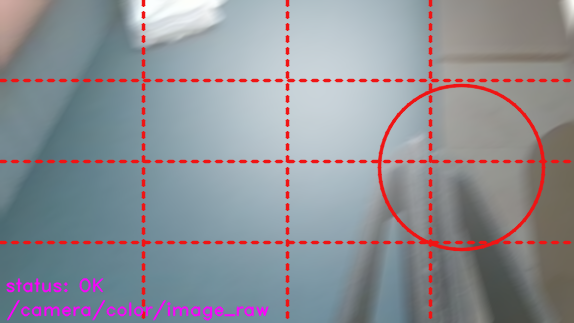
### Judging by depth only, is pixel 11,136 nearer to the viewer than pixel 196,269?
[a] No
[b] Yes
[a]

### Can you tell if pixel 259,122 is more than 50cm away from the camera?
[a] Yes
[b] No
[a]

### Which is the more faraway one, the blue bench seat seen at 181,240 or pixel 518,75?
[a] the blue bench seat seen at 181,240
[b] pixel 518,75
[b]

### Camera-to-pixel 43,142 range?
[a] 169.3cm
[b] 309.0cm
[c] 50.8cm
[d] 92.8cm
[d]

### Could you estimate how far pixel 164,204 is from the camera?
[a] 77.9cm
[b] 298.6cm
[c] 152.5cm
[a]

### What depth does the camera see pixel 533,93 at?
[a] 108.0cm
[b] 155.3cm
[b]

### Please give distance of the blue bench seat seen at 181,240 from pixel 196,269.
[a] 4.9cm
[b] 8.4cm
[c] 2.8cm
[a]

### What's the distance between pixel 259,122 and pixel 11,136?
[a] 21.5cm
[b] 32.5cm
[b]

